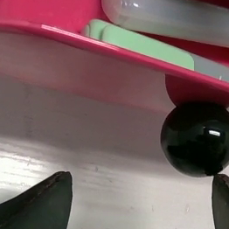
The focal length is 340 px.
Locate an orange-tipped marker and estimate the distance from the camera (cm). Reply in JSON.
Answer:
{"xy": [207, 21], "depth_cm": 14.8}

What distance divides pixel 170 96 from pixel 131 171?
0.341ft

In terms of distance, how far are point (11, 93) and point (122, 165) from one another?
7.8cm

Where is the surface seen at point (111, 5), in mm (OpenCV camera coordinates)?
(-1, -41, 134)

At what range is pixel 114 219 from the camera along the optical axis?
208 mm

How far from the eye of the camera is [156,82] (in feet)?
0.37

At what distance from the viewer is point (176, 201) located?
230mm

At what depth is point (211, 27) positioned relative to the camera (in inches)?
5.86

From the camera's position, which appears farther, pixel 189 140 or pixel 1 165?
pixel 1 165

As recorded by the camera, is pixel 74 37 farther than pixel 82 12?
No

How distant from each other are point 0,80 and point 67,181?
0.08m

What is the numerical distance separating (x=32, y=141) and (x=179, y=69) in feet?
0.38

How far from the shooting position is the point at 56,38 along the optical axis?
93 mm

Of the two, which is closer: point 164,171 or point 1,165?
point 1,165

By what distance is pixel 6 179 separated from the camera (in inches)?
7.36

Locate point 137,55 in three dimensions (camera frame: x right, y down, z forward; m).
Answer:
(0.007, -0.017, 0.099)

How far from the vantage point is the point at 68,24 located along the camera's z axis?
5.60 inches

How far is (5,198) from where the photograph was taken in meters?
0.18

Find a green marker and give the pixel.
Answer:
(141, 47)

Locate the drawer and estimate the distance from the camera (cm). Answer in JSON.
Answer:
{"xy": [54, 51], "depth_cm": 10.1}
